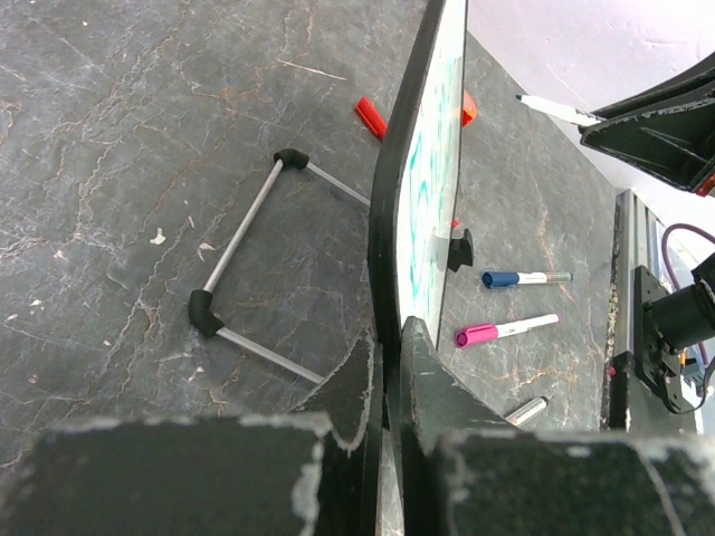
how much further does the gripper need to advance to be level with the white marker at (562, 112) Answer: Approximately 21.0 cm.
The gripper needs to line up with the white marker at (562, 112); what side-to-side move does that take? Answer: Looks like 11.2 cm to the right.
